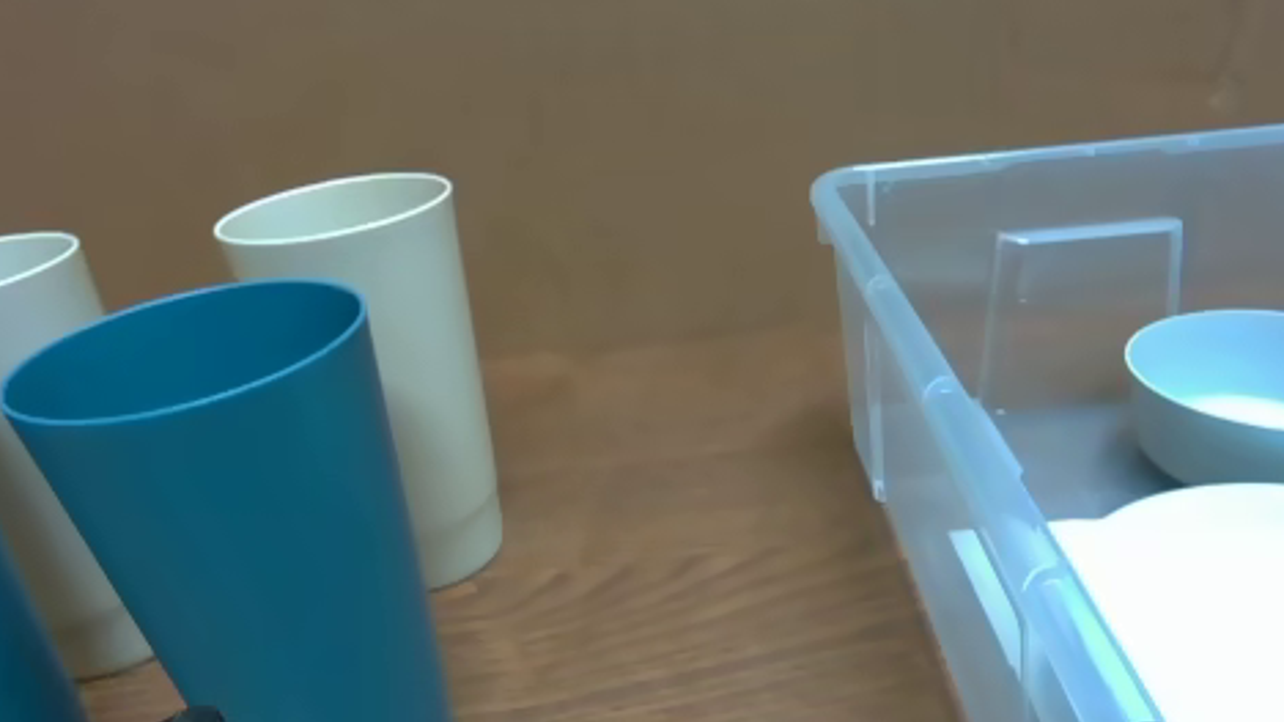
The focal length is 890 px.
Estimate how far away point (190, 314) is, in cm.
27.0
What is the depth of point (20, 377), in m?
0.227
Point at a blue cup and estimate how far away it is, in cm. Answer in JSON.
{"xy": [193, 410], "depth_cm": 19.9}
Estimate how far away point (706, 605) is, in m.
0.372
